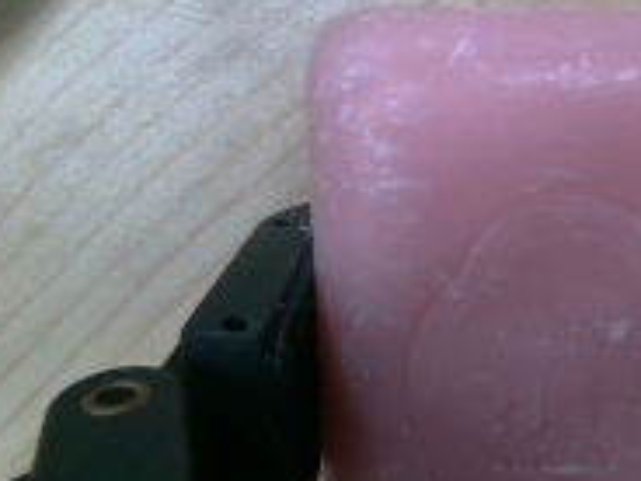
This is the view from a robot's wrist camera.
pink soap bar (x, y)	x=566, y=353
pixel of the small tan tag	No small tan tag in view.
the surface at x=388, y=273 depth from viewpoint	7 centimetres.
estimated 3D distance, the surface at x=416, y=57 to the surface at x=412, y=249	2 centimetres.
